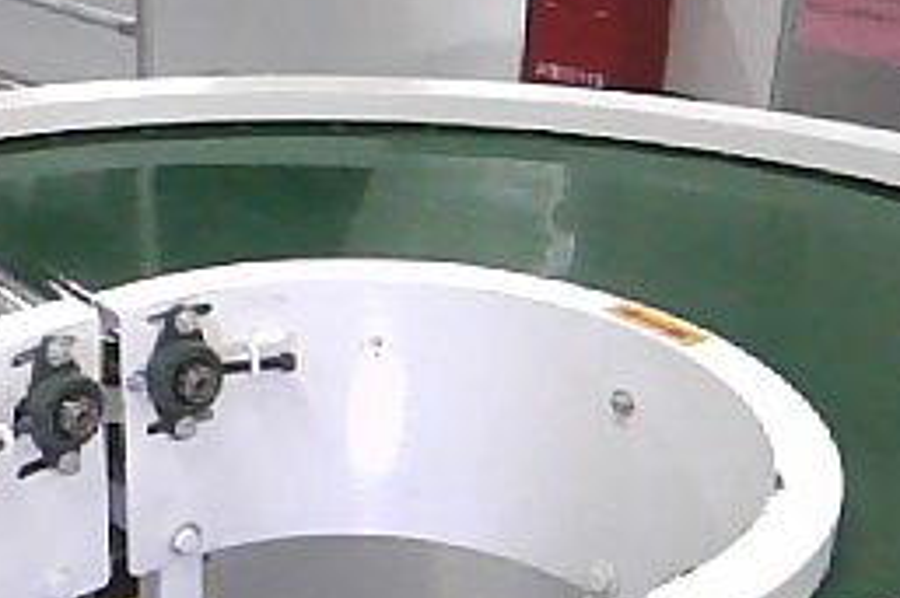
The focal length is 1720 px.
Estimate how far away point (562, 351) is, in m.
1.279
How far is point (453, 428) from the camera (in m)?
1.356
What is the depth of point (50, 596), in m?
1.298
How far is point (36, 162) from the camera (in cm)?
176.8
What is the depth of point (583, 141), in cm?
176.0
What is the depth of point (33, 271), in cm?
145.1
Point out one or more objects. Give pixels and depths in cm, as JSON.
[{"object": "white inner conveyor ring", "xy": [267, 522], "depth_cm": 140.2}]
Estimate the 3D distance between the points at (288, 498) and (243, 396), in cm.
10.2
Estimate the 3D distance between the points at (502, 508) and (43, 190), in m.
0.616
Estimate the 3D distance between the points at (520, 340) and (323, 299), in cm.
15.4
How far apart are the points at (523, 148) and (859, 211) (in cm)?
33.3
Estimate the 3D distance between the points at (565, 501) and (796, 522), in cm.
35.0
